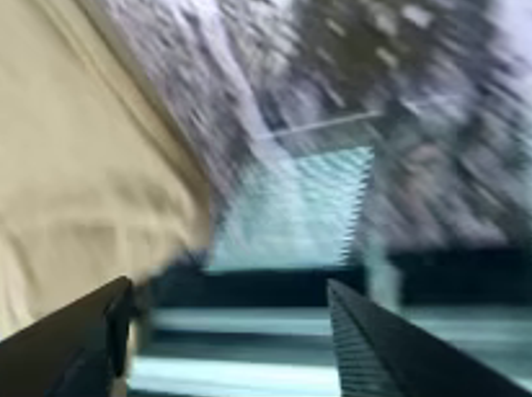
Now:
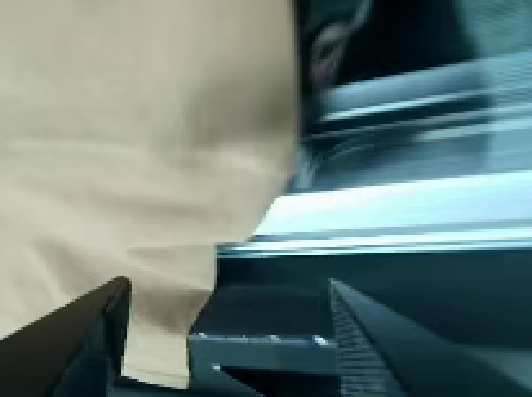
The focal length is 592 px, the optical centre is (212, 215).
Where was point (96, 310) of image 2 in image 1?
on the gripper
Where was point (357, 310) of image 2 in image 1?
on the gripper
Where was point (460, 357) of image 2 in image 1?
on the gripper
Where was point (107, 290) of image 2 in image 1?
on the gripper
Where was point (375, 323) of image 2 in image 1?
on the gripper
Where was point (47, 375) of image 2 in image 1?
on the gripper
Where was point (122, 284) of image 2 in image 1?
on the gripper
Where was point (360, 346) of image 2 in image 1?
on the gripper
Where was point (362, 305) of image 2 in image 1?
on the gripper
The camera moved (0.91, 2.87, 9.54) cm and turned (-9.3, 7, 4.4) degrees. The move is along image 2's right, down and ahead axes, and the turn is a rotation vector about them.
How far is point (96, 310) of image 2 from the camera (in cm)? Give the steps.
Match in image 1: it moves with the camera, so can't triangulate
Estimated depth ~ 13.8 cm
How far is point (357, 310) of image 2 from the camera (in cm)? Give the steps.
Match in image 1: it moves with the camera, so can't triangulate
Estimated depth ~ 14.2 cm
